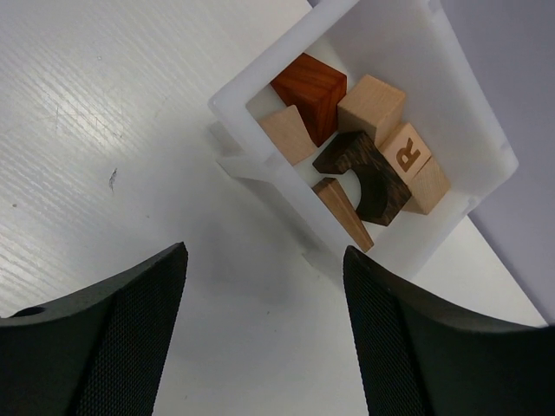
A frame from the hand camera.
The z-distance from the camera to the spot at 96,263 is 7.5 inches.
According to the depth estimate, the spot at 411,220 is 10.2 inches from the camera.
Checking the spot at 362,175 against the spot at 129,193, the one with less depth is the spot at 129,193.
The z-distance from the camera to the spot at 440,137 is 8.6 inches.
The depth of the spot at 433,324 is 2.6 inches.
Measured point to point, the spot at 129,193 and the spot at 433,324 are 6.8 inches apart.
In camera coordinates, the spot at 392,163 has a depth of 8.6 inches.
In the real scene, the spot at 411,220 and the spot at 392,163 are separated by 2.4 inches, point to point.
